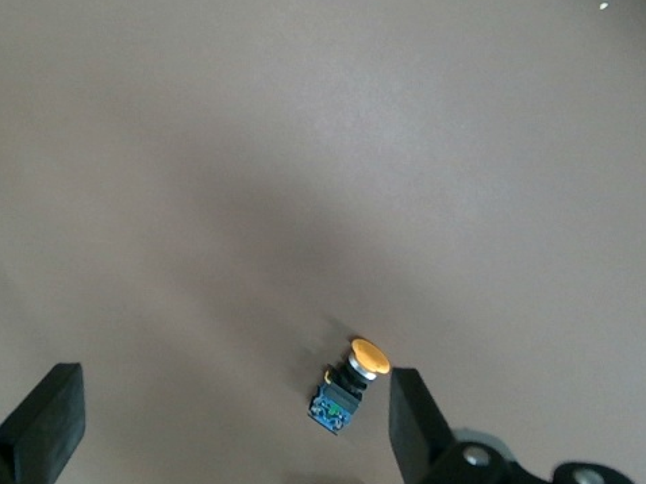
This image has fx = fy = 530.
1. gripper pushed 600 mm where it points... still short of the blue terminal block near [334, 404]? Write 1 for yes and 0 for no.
0
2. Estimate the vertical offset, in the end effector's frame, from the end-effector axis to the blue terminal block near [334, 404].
163 mm down.
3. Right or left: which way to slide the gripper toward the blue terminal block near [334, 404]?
Right.
